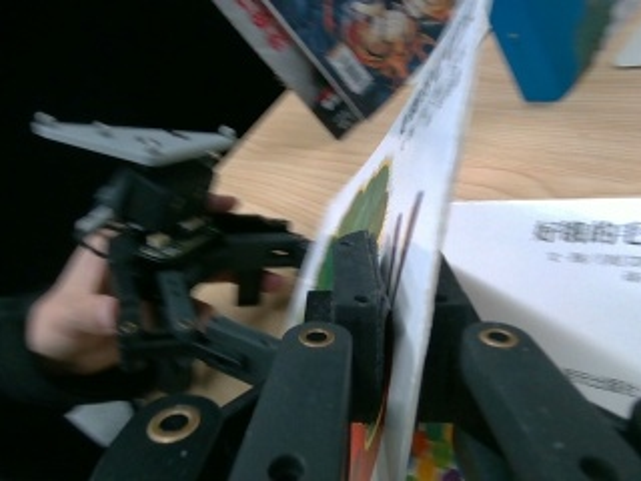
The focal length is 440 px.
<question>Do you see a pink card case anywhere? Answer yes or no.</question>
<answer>no</answer>
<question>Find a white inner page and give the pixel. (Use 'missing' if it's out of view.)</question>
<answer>[621, 271]</answer>
